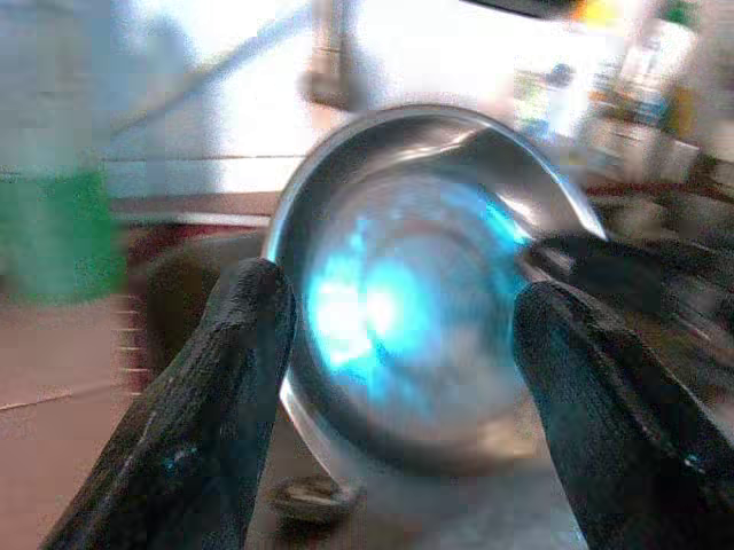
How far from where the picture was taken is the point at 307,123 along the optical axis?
0.491m

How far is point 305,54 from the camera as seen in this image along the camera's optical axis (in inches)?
18.00

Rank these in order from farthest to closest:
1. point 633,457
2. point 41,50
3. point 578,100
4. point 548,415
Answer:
point 578,100, point 41,50, point 548,415, point 633,457

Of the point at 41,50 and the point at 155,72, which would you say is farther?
the point at 155,72

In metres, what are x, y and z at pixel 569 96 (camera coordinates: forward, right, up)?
(0.568, 0.244, 0.221)

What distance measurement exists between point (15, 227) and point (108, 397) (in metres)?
0.113

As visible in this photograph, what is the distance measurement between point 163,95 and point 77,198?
0.193 meters

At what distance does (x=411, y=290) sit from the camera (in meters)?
0.221

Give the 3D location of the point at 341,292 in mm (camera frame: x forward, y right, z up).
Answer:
(210, -14, -8)

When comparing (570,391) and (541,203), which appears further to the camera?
(541,203)

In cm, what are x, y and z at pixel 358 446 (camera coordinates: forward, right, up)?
(18.2, -0.6, -6.8)

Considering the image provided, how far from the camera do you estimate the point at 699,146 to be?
74.5 cm

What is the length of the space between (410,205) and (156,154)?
313 mm

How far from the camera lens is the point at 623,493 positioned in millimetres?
65

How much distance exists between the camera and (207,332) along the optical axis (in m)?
0.073

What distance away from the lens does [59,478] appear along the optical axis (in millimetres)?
183

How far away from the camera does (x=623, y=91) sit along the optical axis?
2.186 feet

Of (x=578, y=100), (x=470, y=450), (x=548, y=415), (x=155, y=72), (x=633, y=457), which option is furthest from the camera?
(x=578, y=100)

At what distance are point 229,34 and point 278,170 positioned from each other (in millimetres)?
136

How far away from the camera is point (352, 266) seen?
0.215 meters

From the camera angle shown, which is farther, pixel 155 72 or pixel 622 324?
pixel 155 72

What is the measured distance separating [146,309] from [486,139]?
9.52 inches

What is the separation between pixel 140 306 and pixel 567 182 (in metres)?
0.266
